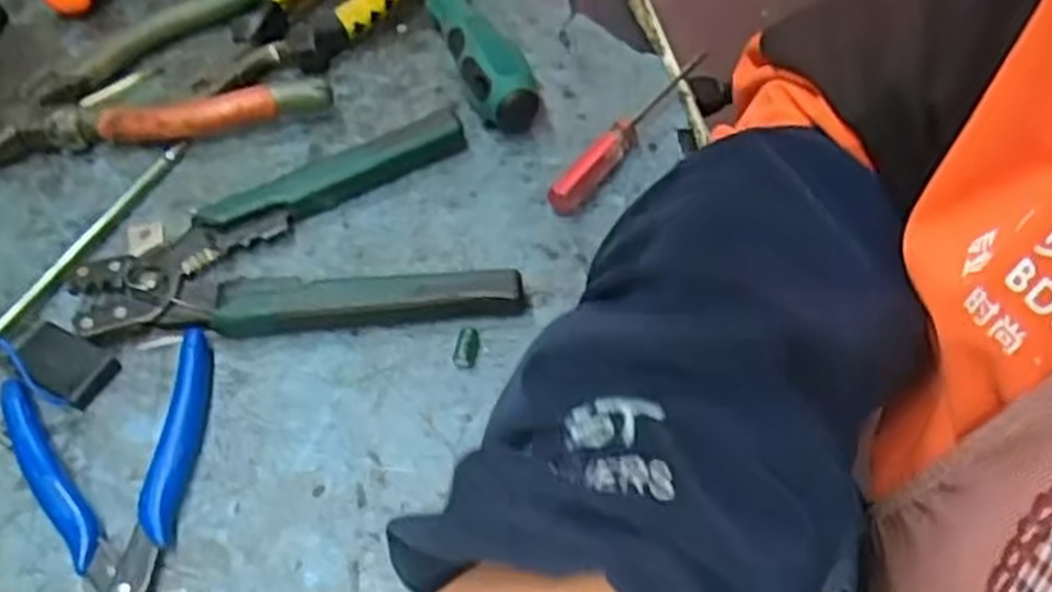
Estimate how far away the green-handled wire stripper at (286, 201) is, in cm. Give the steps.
Endpoints: (68, 290), (465, 138)
Actual size ≈ 18.6 cm
Size in pixels = √((465 - 68)² + (290 - 138)²) = 425 px
Focal length ≈ 970 px
Depth = focal length × actual size / size in pixels = 970 × 18.6 / 425 = 42.5 cm
